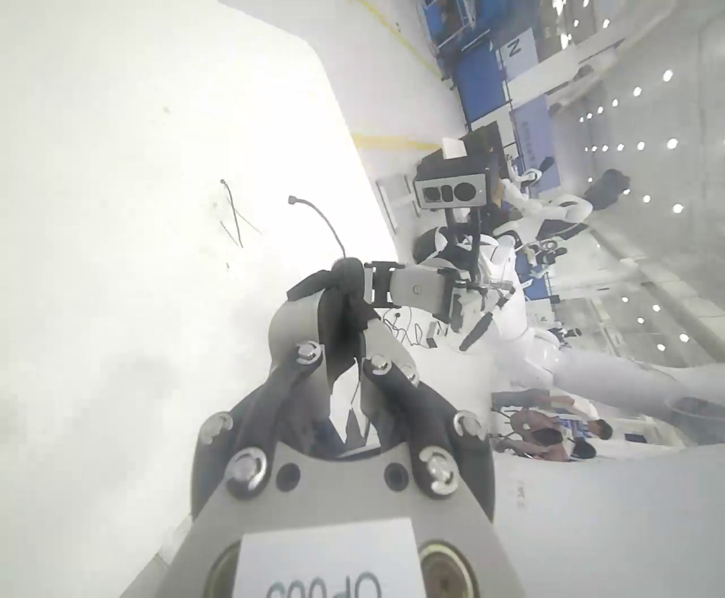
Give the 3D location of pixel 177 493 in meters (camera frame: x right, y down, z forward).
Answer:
(-0.180, 0.206, 0.264)

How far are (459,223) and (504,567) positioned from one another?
0.889 ft

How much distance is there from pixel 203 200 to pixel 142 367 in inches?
8.58

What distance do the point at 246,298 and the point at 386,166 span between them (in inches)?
99.86

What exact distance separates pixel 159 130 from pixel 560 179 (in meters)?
7.128

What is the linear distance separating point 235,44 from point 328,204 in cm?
29.8

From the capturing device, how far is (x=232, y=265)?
14.05 inches

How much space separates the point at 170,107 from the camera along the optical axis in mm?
329

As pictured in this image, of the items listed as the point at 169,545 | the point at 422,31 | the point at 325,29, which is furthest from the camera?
the point at 422,31

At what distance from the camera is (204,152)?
0.353 meters

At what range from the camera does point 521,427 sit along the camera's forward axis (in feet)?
11.032

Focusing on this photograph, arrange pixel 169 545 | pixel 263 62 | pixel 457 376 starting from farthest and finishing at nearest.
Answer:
1. pixel 457 376
2. pixel 263 62
3. pixel 169 545

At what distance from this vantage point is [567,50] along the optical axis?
475.8 cm

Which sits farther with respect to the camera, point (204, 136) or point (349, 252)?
point (349, 252)

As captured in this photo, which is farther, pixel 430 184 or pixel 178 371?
pixel 178 371

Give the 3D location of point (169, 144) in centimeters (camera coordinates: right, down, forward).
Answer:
(-22.7, -19.2, 31.9)

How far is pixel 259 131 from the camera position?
0.439 metres

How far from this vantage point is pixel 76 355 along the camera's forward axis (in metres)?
0.227

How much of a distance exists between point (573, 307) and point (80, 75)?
264.67 inches

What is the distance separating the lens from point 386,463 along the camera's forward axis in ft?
0.207

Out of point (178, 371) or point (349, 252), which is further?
point (349, 252)

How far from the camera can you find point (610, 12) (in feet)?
14.535

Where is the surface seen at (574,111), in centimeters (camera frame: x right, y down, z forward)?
(455.7, -374.5, 511.0)
